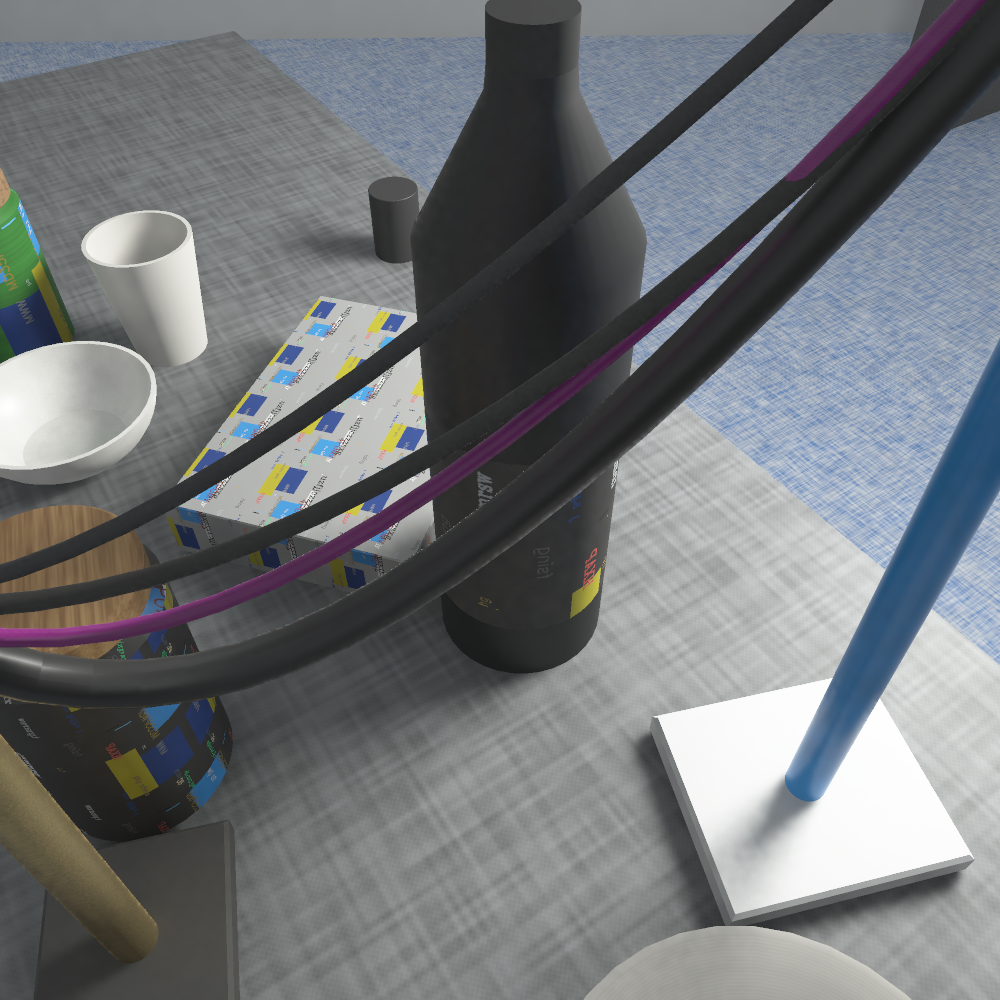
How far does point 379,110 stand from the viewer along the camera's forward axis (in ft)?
9.123

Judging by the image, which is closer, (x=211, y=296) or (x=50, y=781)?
(x=50, y=781)

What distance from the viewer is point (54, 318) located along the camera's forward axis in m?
0.641

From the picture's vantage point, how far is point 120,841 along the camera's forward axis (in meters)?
0.411

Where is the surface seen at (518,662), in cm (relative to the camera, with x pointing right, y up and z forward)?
(1.0, -8.4, 47.1)

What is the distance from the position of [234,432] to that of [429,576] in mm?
343

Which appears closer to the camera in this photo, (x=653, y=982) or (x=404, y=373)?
(x=653, y=982)

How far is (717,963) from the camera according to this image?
1.212 ft

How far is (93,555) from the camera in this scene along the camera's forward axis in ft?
1.130

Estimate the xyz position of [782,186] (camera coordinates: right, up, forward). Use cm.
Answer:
(5.7, 6.3, 18.3)

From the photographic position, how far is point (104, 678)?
24.4 centimetres

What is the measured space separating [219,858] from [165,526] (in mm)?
222

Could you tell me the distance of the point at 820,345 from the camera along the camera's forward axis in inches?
77.79

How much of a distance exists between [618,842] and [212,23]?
3.422m

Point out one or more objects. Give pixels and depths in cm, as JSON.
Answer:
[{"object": "cup", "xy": [151, 287], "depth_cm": 59.8}, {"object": "bottle", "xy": [524, 327], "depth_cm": 31.6}]

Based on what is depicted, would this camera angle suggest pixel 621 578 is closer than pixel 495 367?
No

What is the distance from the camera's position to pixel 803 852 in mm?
398

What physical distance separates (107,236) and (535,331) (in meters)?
0.434
